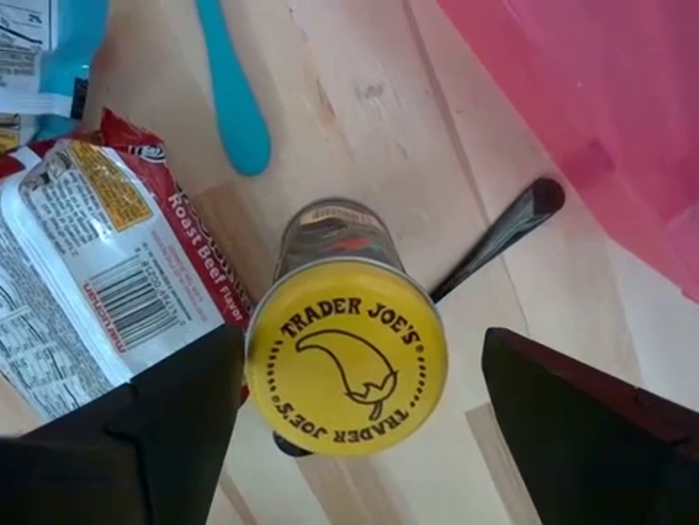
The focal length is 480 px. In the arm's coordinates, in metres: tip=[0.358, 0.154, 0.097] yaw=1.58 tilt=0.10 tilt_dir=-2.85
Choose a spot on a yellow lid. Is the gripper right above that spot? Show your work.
Yellow lid: at (348, 365)
Spot straight below the gripper: (368, 346)
Error right in the image ≈ -0.005 m
Error up in the image ≈ -0.005 m
Image right, in the arm's axes = (cos(yaw), sin(yaw)) = (cos(1.58), sin(1.58)) = (-0.009, 1.000)
Image up, in the arm's axes = (-sin(yaw), cos(yaw)) = (-1.000, -0.009)
Move = error right × image right + error up × image up = -0.005 × (-0.009, 1.000) + (-0.005) × (-1.000, -0.009) = (0.005, -0.005) m
Goal = tip + move = (0.358, 0.154) + (0.005, -0.005) = (0.363, 0.149) m
Distance to move = √(0.005² + (-0.005)²) = 0.007 m
Lined up (within 0.02 m)? 0.007 < 0.02, so yes
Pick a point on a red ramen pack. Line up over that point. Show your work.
Red ramen pack: at (44, 277)
Spot straight below the gripper: (368, 346)
Error right in the image ≈ -0.112 m
Error up in the image ≈ -0.003 m
Image right, in the arm's axes = (cos(yaw), sin(yaw)) = (cos(1.58), sin(1.58)) = (-0.009, 1.000)
Image up, in the arm's axes = (-sin(yaw), cos(yaw)) = (-1.000, -0.009)
Move = error right × image right + error up × image up = -0.112 × (-0.009, 1.000) + (-0.003) × (-1.000, -0.009) = (0.004, -0.112) m
Goal = tip + move = (0.358, 0.154) + (0.004, -0.112) = (0.362, 0.042) m
Distance to move = √(0.004² + (-0.112)²) = 0.112 m
Lined up before moving (within 0.02 m)? 0.112 ≥ 0.02, so no
